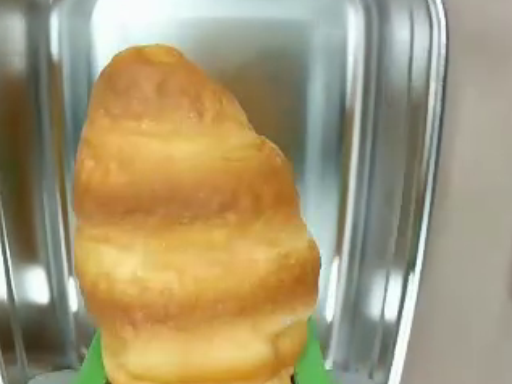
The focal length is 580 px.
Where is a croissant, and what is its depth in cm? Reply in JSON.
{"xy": [189, 257], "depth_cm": 10.0}
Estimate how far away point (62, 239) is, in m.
0.210
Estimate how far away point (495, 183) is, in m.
0.197
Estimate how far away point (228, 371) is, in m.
0.102
